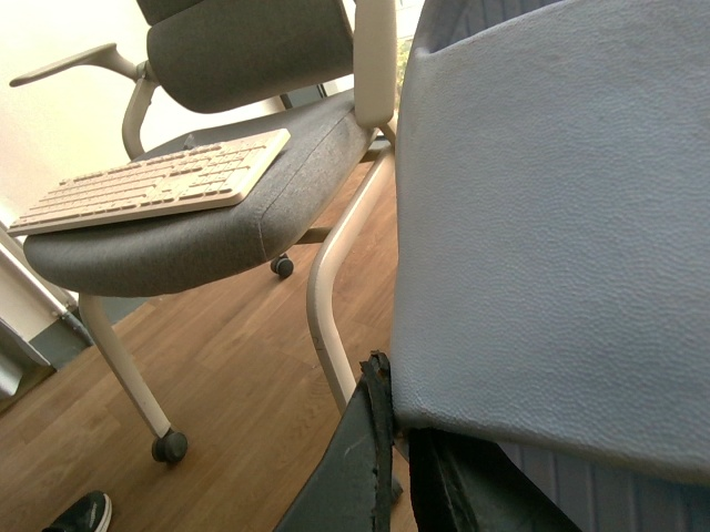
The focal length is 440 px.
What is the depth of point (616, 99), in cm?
6.3
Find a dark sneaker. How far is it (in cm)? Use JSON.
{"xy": [90, 514], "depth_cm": 74.5}
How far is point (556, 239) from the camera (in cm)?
6.4
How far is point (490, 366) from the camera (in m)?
0.066
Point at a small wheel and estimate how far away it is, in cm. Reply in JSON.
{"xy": [169, 448], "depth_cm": 81.5}
